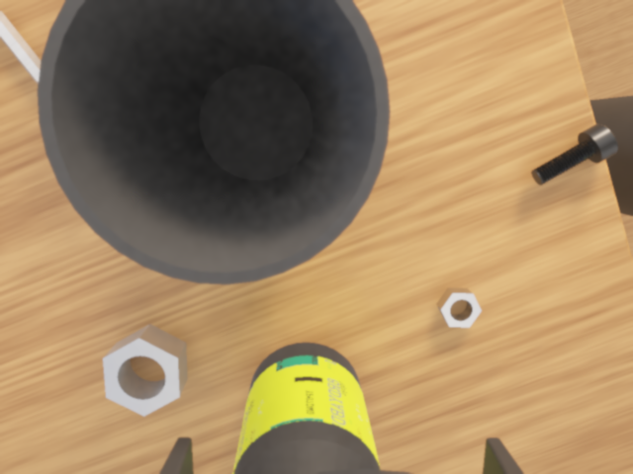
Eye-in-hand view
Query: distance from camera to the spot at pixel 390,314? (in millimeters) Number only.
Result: 238
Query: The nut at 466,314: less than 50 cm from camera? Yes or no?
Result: Yes
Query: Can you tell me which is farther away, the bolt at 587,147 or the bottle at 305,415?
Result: bolt
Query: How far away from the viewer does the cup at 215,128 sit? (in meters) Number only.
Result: 0.214
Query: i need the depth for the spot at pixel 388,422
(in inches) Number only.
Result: 9.8
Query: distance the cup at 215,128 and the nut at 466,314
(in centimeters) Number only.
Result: 14.0
